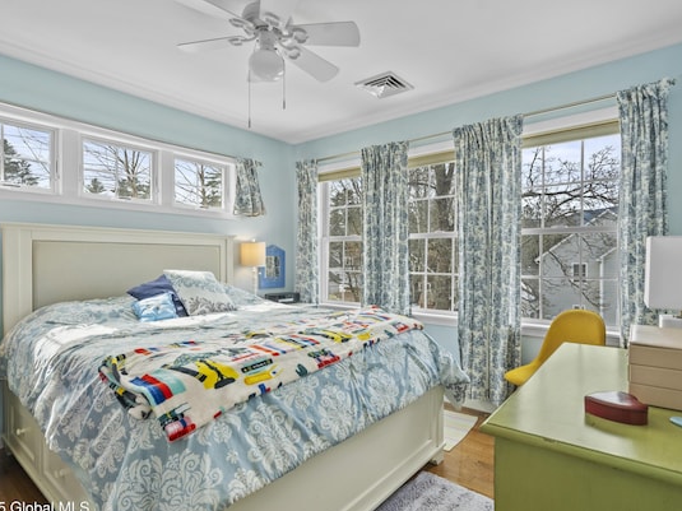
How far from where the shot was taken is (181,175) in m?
3.93

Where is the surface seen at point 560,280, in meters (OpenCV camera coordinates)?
(1.75, 0.20, 3.06)

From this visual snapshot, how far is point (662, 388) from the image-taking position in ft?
3.23

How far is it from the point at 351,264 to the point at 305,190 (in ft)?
3.30

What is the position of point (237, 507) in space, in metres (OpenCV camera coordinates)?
(-0.34, 0.84, 1.34)

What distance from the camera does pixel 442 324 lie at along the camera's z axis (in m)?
3.64

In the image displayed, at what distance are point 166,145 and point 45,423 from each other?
2.58 m

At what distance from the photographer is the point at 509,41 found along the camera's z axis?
2607mm

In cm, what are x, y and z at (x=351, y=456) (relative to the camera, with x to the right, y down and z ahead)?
(5, 93, 182)

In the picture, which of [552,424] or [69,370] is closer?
[552,424]

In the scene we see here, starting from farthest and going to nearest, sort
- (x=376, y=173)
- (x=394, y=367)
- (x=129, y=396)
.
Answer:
(x=376, y=173) → (x=394, y=367) → (x=129, y=396)

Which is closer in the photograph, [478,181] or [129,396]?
[129,396]

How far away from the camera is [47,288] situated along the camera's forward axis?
2960mm

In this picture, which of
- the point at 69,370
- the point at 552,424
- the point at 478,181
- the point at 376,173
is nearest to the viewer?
the point at 552,424

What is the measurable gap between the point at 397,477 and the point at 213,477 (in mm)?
1225

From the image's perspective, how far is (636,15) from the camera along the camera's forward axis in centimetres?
229

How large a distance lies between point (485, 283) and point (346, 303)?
5.94 ft

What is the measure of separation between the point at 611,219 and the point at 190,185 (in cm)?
367

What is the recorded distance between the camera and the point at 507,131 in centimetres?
309

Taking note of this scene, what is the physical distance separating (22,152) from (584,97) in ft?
13.5

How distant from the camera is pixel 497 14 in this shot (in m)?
2.33

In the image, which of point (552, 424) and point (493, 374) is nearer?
point (552, 424)

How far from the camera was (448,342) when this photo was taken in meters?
3.61
